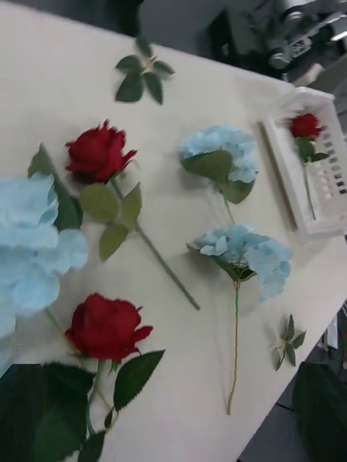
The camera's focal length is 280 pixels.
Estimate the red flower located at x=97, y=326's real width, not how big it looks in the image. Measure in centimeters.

7.9

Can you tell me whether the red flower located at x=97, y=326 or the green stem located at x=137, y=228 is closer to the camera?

red flower

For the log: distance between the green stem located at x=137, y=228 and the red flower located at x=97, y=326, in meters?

0.162

